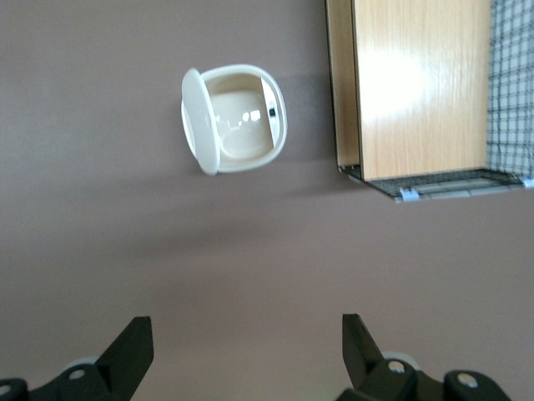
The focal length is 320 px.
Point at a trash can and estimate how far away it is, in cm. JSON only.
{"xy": [234, 120], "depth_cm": 53.5}
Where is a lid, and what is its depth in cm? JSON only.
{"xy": [198, 122], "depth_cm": 39.5}
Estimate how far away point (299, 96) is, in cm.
54.3
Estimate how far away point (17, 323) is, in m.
0.618
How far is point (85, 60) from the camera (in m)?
0.527
